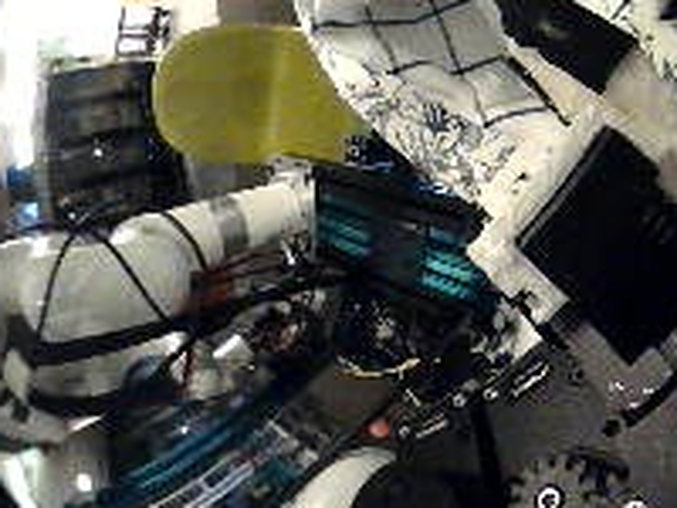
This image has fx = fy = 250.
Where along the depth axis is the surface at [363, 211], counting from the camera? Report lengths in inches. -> about 15.2 inches
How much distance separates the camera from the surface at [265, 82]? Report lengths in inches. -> about 28.7 inches
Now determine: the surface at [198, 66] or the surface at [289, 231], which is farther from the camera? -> the surface at [198, 66]
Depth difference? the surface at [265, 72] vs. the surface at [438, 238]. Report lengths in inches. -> about 15.2 inches
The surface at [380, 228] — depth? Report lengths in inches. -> about 14.9 inches
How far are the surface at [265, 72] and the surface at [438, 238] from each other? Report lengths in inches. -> about 30.7 inches
